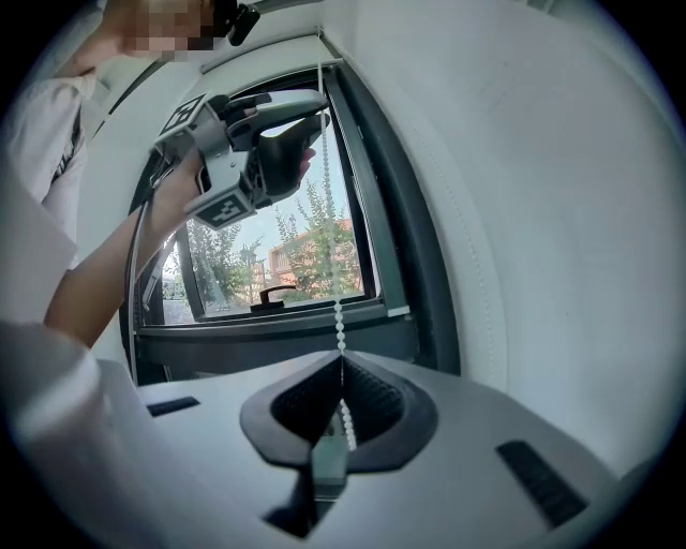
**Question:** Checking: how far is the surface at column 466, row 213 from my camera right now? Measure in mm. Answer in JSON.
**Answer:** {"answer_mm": 135}

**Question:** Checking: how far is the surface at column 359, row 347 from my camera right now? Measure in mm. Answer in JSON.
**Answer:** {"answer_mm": 232}

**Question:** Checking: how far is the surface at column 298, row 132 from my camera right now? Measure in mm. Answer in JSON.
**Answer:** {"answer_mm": 145}

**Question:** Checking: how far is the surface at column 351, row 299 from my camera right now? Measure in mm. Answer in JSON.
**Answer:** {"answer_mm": 467}

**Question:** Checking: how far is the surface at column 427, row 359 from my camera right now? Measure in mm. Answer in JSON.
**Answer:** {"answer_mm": 203}

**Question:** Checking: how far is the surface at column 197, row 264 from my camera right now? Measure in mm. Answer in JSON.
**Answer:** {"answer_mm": 502}

